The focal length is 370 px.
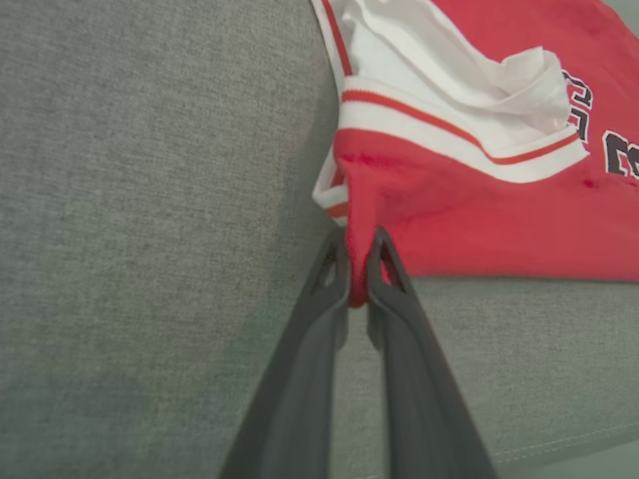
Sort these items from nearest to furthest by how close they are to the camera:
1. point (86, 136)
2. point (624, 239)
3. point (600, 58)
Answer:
1. point (86, 136)
2. point (624, 239)
3. point (600, 58)

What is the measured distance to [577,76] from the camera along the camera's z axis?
23.6 centimetres

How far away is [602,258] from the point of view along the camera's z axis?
0.206 metres

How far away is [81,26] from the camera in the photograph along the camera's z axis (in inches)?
4.64

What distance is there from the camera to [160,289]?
12.0cm

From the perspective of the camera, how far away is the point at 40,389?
0.353ft

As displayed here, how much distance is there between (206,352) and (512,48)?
22.8 centimetres

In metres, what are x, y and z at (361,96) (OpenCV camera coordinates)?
(0.013, -0.045, 0.114)

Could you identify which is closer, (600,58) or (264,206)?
(264,206)

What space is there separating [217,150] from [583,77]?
262 millimetres

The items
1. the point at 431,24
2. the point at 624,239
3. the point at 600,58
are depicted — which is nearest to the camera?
the point at 431,24

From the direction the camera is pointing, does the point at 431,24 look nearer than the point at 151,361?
No

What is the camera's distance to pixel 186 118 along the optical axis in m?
0.127

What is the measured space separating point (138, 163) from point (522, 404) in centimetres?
20.0

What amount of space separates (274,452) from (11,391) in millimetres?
92

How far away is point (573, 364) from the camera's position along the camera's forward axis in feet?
0.646

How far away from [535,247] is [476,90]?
0.272ft

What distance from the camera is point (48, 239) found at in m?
0.110

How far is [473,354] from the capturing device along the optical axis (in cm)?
16.8

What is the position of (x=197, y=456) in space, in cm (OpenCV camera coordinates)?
(-3.9, 6.9, 12.4)

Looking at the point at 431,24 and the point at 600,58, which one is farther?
the point at 600,58

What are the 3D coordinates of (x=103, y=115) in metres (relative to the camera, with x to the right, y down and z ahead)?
(-0.067, -0.039, 0.118)

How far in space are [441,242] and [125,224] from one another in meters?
0.114
